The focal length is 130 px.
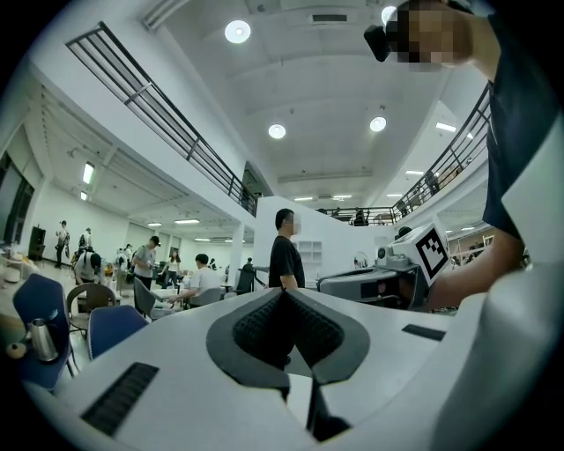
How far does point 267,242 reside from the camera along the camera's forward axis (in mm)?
4750

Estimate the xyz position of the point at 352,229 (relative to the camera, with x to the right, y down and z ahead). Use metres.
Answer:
(2.429, 0.207, 4.392)

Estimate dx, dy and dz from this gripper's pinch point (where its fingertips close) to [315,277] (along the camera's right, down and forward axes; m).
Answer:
(1.015, 1.617, 3.819)

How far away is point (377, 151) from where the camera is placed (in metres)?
5.348

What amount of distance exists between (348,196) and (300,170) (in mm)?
4541

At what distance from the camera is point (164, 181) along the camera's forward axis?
2403 millimetres

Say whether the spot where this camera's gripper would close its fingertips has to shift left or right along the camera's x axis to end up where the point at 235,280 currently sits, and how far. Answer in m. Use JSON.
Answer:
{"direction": "left", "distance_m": 1.398}

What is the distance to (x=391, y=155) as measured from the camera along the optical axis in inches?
194.24

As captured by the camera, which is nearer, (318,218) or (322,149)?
(318,218)

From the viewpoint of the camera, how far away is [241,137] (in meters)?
4.303

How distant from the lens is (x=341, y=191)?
8.939m

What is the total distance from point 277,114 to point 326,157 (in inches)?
126.23

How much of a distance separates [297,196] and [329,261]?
6585 mm

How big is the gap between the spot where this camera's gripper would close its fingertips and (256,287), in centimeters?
338.0

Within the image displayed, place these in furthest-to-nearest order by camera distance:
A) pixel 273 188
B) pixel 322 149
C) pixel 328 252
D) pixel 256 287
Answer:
1. pixel 273 188
2. pixel 322 149
3. pixel 328 252
4. pixel 256 287

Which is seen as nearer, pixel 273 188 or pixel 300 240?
pixel 300 240

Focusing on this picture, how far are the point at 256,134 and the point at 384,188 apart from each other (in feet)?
24.340

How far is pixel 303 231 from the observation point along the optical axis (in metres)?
4.588

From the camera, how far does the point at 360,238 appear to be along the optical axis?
425.7 centimetres

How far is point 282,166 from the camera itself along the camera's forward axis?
703.9cm

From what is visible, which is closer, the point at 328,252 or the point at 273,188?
the point at 328,252

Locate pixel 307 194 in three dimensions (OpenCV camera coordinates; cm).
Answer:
(174.2, -214.1, 946.1)

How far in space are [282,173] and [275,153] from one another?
4.905 feet

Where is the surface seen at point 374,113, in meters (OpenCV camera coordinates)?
(3.508, -4.273, 3.650)

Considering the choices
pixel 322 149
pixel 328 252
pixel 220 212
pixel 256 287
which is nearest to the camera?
pixel 256 287

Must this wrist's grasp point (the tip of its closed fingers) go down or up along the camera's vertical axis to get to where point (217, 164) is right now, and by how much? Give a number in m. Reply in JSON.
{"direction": "up", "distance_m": 1.736}

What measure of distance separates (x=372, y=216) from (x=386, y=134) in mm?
4131
